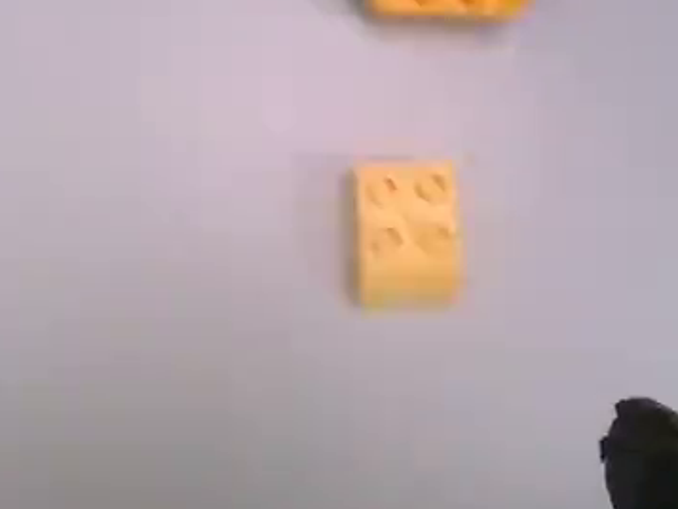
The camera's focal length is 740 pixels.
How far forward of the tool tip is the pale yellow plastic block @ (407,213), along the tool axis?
Approximately 143 mm.

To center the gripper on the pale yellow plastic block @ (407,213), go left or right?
That's right.

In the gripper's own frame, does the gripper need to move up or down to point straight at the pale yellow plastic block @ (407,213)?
You'd move down.

